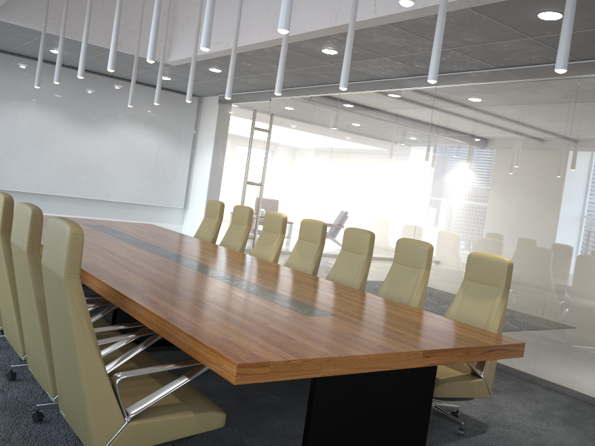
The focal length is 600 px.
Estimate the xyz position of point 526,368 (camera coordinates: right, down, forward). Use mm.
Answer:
(2524, 1601, 6614)

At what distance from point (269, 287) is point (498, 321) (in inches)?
75.0

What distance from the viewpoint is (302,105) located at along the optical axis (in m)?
10.3

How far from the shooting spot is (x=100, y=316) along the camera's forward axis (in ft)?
14.1

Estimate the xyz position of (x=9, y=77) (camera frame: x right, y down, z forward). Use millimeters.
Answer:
(-5297, -2675, 11090)

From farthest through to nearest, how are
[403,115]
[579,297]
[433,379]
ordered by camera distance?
[403,115] > [579,297] > [433,379]

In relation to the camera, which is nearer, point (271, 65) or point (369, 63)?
point (369, 63)

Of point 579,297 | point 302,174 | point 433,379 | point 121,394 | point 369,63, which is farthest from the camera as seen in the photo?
point 302,174

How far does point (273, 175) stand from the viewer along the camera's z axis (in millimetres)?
10910

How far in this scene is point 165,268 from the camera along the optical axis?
17.0 feet

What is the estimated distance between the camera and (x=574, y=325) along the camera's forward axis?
622 cm

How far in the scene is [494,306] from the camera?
16.3 feet

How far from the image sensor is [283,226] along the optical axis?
7521mm

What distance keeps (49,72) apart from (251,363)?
34.1ft

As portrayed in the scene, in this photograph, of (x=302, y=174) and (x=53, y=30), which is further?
(x=302, y=174)

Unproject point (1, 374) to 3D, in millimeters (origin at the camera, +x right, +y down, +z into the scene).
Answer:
(-2267, 1162, 4670)

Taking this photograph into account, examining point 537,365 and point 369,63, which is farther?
point 369,63

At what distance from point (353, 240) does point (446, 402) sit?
1872 mm

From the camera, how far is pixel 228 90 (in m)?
6.70

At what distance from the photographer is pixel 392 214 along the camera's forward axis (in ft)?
27.7

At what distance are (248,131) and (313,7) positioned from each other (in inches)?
206

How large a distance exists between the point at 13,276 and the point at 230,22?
203 inches

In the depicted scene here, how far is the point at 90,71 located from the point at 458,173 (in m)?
7.99
